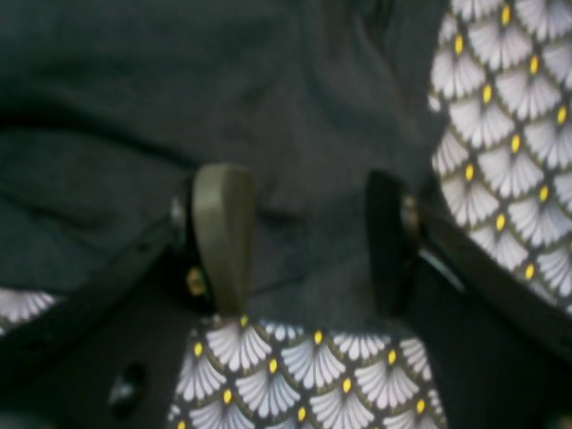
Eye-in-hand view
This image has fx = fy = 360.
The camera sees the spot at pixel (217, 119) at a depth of 18.1 centimeters.
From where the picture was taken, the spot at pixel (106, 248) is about 18.2 centimeters away.
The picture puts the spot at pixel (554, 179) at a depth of 17.0 centimeters.
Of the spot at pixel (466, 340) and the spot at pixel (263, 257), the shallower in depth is the spot at pixel (466, 340).
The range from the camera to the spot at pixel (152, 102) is 18.3 centimeters.
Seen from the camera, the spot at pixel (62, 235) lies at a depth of 18.4 centimeters.
